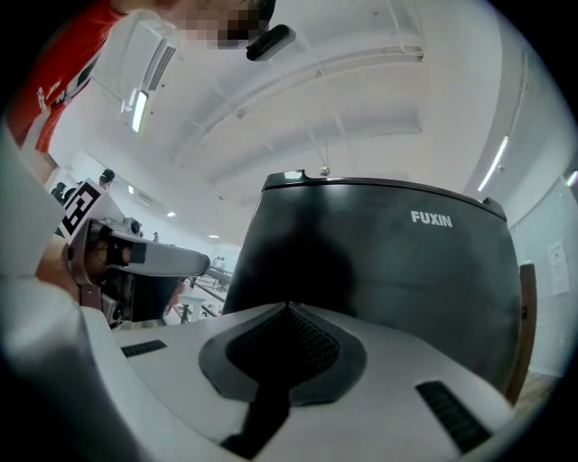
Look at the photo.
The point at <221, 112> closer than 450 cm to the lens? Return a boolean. true
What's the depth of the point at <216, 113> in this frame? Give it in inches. 74.7 in
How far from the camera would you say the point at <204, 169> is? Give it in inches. 144.0 in
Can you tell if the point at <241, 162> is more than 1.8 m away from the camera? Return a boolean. true
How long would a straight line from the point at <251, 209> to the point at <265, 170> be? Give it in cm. 251.8 cm
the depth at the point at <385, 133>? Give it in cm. 176.0 cm
